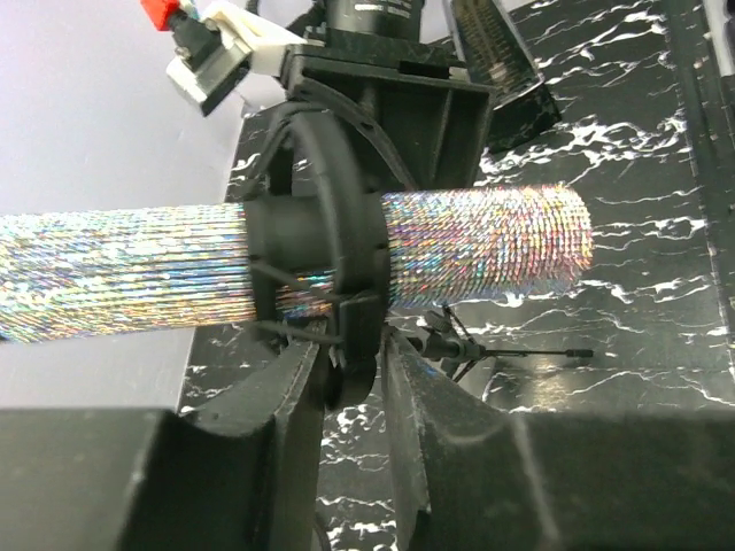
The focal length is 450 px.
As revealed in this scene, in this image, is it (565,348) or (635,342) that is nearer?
(635,342)

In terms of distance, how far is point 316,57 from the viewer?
19.9 cm

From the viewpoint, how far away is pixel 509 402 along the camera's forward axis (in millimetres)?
457

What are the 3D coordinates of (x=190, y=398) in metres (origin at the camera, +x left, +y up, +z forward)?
(0.266, -0.189, 0.706)

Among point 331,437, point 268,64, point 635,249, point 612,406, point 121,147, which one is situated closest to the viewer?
point 268,64

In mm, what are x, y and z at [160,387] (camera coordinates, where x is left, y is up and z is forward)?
(310, -169, 698)

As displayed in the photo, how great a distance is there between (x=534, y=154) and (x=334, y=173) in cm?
49.6

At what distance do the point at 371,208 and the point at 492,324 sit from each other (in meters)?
0.411

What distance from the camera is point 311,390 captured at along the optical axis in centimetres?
11.2

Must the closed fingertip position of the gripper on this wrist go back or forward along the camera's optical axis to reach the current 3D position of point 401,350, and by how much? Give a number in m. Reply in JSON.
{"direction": "back", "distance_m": 0.034}

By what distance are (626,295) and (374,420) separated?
0.300 m

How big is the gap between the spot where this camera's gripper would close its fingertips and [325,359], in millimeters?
20

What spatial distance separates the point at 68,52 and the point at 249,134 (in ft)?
1.055

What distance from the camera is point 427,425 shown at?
0.068 meters

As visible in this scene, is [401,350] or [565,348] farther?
[565,348]

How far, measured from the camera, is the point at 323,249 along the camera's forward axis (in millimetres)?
127

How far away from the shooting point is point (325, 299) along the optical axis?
0.409ft

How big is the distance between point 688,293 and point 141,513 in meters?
0.493

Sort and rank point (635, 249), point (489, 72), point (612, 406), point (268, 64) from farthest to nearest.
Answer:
point (489, 72)
point (635, 249)
point (612, 406)
point (268, 64)

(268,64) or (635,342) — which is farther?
(635,342)

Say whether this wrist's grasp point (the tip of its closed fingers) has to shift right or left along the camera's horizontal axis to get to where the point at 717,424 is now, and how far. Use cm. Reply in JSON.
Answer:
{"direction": "right", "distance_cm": 2.9}

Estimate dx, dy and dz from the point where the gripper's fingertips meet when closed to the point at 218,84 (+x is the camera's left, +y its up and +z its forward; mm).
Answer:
(69, 117, 78)

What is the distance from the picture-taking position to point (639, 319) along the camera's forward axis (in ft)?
1.384

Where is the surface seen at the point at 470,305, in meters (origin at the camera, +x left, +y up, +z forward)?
(-0.128, -0.031, 0.518)

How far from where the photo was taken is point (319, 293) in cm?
12.2

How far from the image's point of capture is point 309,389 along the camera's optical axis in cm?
10.5

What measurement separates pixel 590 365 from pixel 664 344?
65 millimetres
